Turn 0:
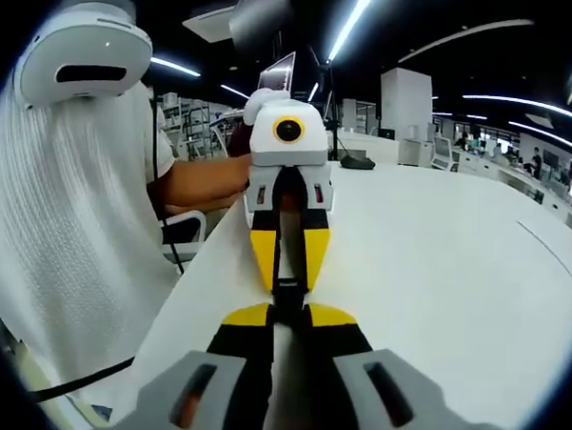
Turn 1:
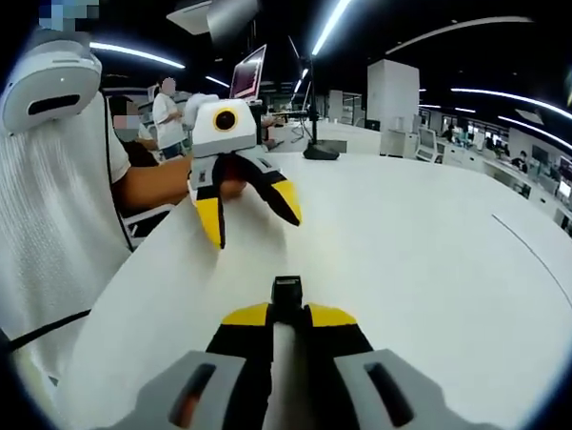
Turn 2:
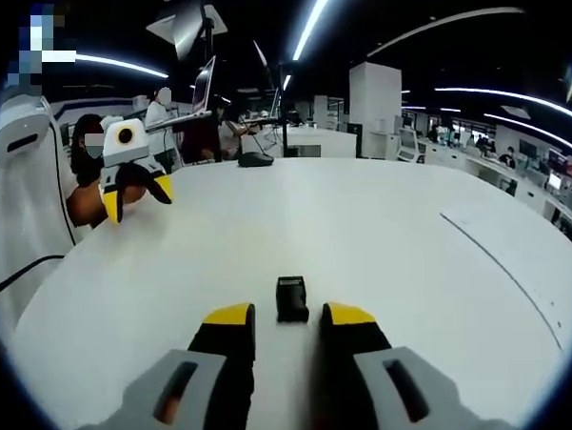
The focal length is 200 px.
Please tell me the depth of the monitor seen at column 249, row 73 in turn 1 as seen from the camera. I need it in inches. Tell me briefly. Somewhere near 27 inches.
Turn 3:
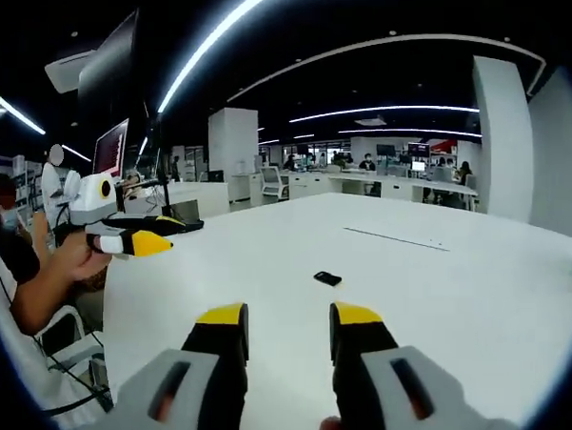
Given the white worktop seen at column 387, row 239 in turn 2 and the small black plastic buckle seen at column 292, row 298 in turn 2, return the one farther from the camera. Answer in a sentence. The white worktop is further.
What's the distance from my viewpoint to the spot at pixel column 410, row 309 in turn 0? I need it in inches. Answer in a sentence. It's about 5 inches away.
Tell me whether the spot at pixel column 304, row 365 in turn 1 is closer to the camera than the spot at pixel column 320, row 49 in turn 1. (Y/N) Y
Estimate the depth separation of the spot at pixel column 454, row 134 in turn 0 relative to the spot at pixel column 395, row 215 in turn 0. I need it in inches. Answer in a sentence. Depth difference is 140 inches.
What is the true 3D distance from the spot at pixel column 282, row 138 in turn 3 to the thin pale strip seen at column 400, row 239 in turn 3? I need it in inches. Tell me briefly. About 221 inches, straight-line.
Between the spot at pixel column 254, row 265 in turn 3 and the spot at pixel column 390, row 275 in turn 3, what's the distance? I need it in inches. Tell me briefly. Around 9 inches, point to point.
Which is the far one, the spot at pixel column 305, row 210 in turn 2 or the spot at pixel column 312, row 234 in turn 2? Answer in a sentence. The spot at pixel column 305, row 210 in turn 2 lies farther out.
